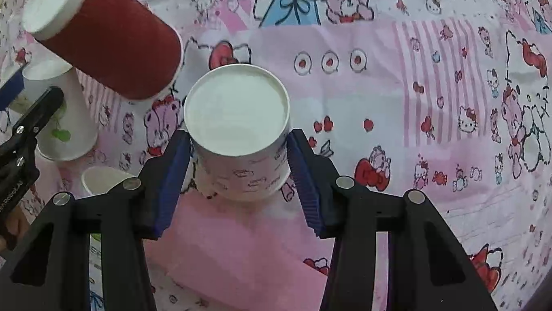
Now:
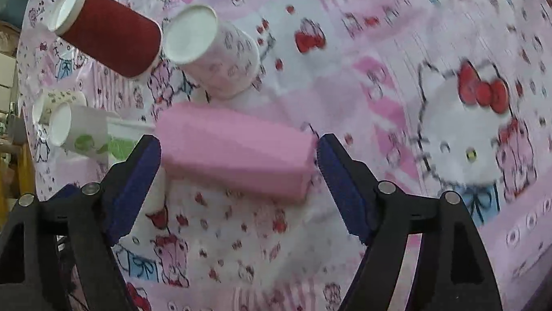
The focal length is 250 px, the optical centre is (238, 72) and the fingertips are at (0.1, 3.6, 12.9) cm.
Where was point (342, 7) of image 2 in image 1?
[421, 149]
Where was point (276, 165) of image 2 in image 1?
out of view
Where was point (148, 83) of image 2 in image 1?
[145, 117]
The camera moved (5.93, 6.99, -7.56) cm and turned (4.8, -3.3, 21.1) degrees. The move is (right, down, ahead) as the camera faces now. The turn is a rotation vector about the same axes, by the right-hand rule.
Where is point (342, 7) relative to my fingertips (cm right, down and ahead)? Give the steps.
Match in image 1: (421, 149)
Lens distortion: too large to triangulate
Estimated depth ≈ 19.9 cm
Right of the camera ≈ 9.0 cm
Down from the camera ≈ -5.6 cm
Offset = (right, down, depth) - fingertips = (9.0, -5.6, 19.9) - (0.1, 3.6, 12.9) = (8.9, -9.2, 7.0) cm
If I closed now, would that point be between the fingertips? no
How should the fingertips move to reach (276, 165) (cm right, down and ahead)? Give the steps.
Match in image 1: out of view, so can't triangulate
Estimated depth ≈ 14.8 cm
Right of the camera ≈ 2.4 cm
Down from the camera ≈ 5.8 cm
Offset = (right, down, depth) - fingertips = (2.4, 5.8, 14.8) - (0.1, 3.6, 12.9) = (2.3, 2.2, 1.9) cm
If I closed now, would that point be between the fingertips? no
